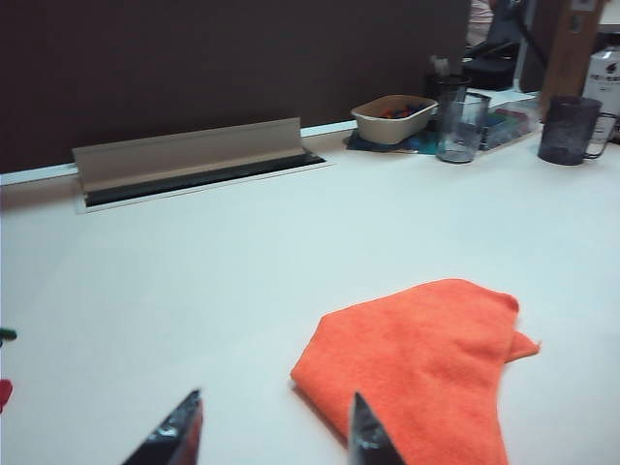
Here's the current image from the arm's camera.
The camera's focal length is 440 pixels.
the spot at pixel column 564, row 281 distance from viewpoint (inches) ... 17.7
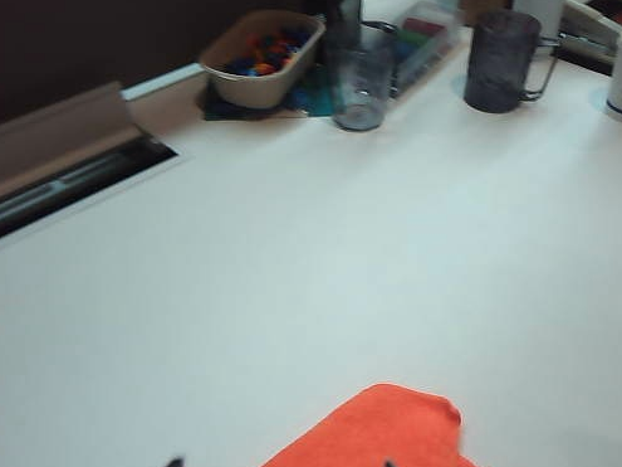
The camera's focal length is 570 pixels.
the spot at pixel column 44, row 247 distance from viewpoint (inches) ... 21.6
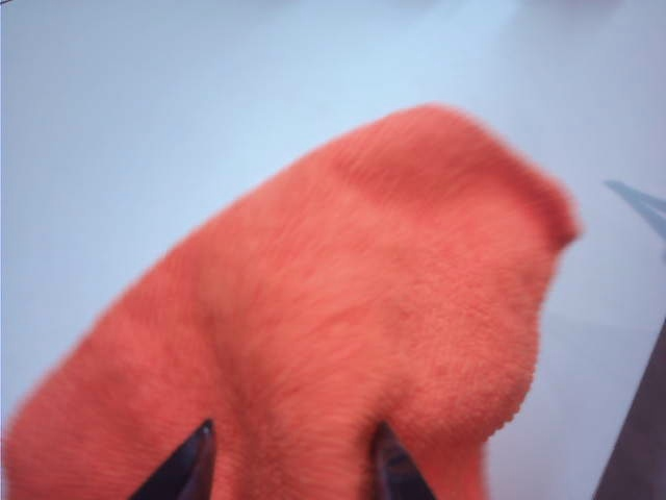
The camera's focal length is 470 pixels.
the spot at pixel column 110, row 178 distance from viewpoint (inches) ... 12.1
